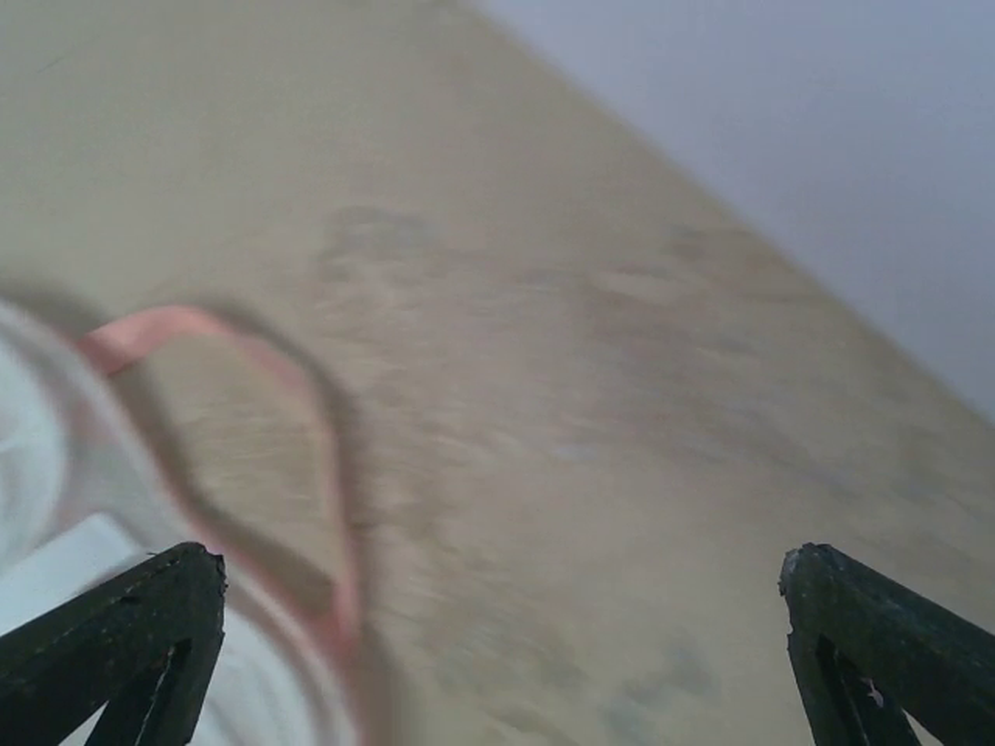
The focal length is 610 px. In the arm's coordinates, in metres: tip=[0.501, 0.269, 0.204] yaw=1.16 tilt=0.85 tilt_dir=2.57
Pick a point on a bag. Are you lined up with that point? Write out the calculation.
Bag: at (90, 504)
Going straight down, the gripper lands at: (426, 599)
Error right in the image: about -0.144 m
Error up in the image: about 0.035 m
Image right, in the arm's axes = (cos(yaw), sin(yaw)) = (cos(1.16), sin(1.16)) = (0.399, 0.917)
Image up, in the arm's axes = (-sin(yaw), cos(yaw)) = (-0.917, 0.399)
Move = error right * image right + error up * image up = -0.144 * (0.399, 0.917) + 0.035 * (-0.917, 0.399) = (-0.090, -0.118) m
Target = tip + move = (0.501, 0.269) + (-0.090, -0.118) = (0.411, 0.151) m
Distance to move = sqrt((-0.090)^2 + (-0.118)^2) = 0.148 m
Lined up (within 0.02 m)? 0.148 >= 0.02, so no
